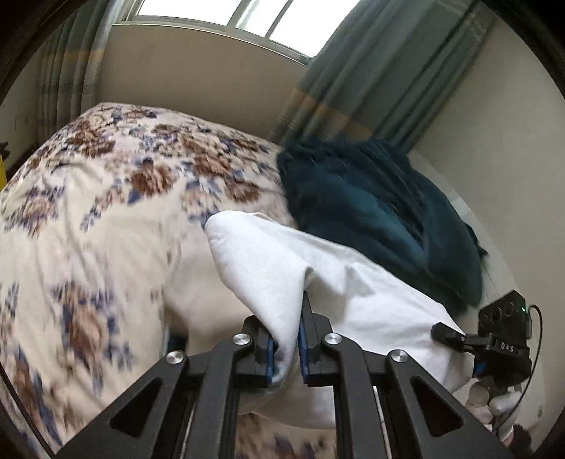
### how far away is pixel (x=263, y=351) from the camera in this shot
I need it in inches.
I'd estimate 3.1 inches.

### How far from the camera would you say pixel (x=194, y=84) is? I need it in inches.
36.9 inches from the camera.

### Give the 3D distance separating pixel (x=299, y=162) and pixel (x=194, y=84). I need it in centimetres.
Straight line: 85.6 centimetres.

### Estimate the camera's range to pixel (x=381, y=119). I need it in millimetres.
The camera is 1143 millimetres from pixel (x=381, y=119).

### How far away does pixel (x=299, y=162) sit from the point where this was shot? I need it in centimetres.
Maybe 81.1 centimetres.

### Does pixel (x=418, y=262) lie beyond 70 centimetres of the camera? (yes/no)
No

